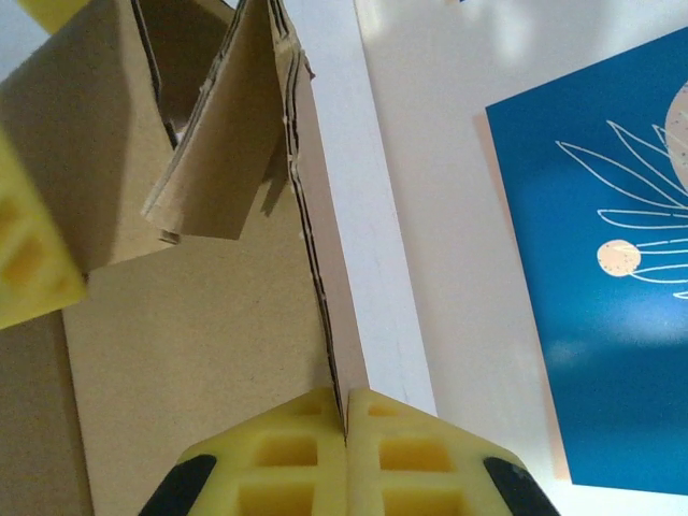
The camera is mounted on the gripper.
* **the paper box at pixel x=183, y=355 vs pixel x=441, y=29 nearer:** paper box at pixel x=183, y=355
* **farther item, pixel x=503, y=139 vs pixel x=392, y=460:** pixel x=503, y=139
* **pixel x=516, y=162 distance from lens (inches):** 17.8
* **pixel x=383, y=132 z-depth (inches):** 21.0
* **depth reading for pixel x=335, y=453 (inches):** 2.6
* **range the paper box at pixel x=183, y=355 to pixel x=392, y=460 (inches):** 4.7
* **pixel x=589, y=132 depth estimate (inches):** 16.2
